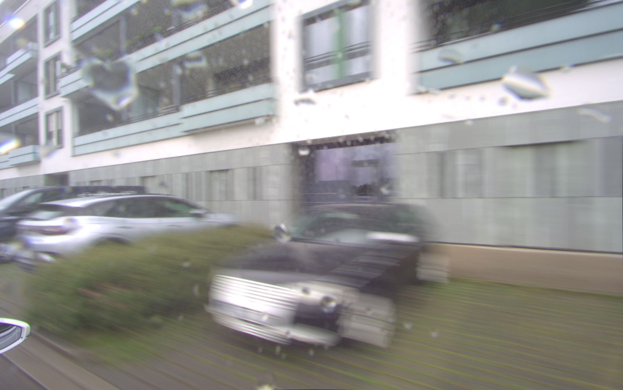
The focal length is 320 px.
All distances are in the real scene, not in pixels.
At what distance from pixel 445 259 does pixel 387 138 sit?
16.6 feet

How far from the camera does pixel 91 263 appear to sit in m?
3.76

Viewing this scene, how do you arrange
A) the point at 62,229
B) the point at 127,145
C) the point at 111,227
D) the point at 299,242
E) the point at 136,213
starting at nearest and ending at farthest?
the point at 299,242 < the point at 62,229 < the point at 111,227 < the point at 136,213 < the point at 127,145

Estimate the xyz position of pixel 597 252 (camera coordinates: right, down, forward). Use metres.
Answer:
(6.37, 1.11, 7.09)

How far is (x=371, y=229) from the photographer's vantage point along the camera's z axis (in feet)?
15.8

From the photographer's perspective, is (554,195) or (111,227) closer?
(111,227)

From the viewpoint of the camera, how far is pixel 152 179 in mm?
16325

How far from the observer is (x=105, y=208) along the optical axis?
19.4 ft

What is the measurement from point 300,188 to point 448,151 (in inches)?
218

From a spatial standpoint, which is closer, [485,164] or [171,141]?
[485,164]

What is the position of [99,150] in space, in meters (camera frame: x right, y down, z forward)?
(-12.77, -2.90, 19.17)

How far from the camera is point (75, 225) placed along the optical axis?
5.37 metres

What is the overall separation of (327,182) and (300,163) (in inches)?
51.0

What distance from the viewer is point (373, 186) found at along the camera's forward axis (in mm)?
10718

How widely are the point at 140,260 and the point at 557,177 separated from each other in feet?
29.0

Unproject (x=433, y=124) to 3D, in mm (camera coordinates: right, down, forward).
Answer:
(3372, -2045, 8870)

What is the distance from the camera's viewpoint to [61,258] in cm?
424

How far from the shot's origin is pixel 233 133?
13.0 m

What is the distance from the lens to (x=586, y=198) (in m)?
7.18

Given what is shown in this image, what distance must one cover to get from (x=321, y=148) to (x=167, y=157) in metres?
7.79

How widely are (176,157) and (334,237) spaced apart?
1214cm

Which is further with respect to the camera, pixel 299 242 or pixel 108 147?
pixel 108 147

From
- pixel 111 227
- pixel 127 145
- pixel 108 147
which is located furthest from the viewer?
pixel 108 147
